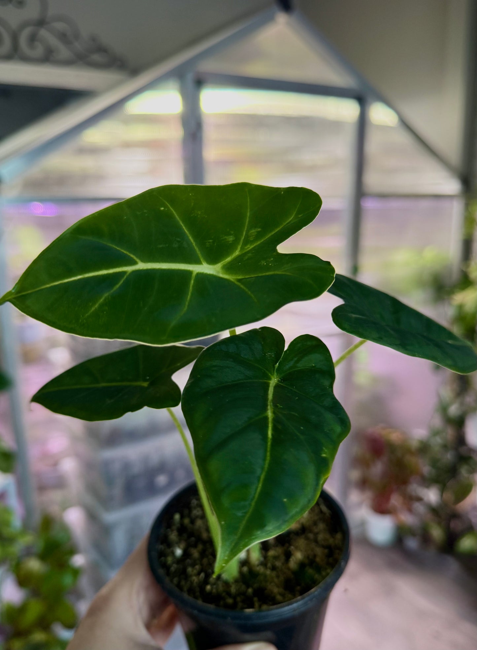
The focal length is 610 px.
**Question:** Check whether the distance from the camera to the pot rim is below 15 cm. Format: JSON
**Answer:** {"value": false}

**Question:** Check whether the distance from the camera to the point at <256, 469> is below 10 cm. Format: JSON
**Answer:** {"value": false}

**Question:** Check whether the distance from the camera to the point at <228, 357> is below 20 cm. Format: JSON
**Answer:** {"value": false}

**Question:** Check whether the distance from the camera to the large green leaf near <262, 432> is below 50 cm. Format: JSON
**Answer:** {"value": true}

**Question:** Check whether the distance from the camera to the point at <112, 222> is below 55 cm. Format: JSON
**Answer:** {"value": true}

